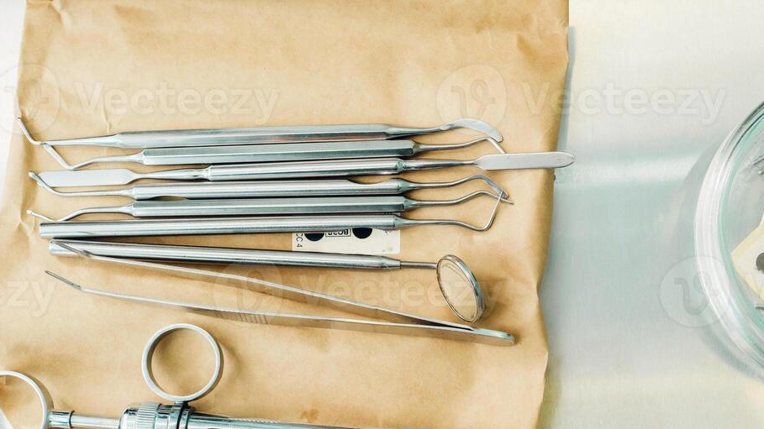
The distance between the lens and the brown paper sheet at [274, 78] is 37 cm.
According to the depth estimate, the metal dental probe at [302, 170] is 36 cm from the camera.
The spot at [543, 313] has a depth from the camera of 37 cm.
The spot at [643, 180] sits 37 cm from the camera.
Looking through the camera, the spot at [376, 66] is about 37 cm away.
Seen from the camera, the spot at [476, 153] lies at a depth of 37 cm.
